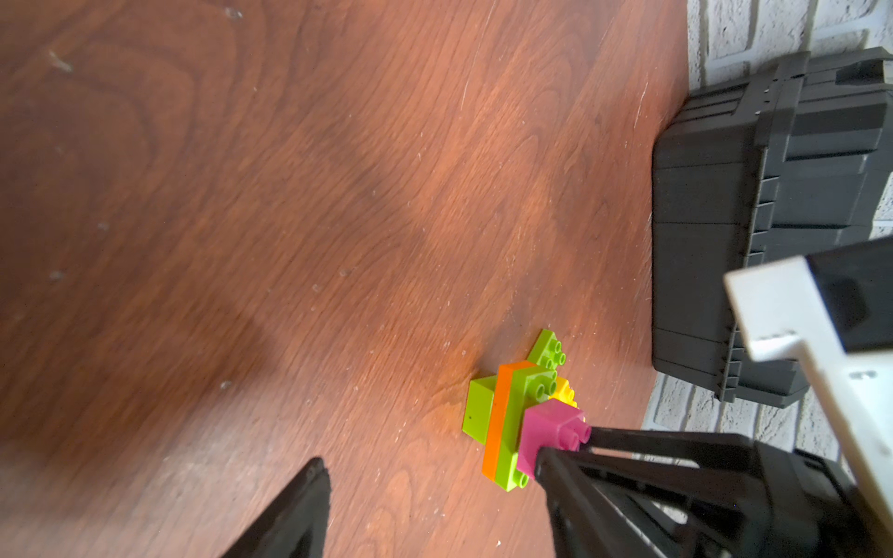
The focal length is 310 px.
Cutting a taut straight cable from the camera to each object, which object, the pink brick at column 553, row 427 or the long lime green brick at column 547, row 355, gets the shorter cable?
The pink brick

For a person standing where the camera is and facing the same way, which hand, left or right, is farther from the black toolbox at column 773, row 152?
Left

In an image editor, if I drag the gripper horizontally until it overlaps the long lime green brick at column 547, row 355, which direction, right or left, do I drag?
Right

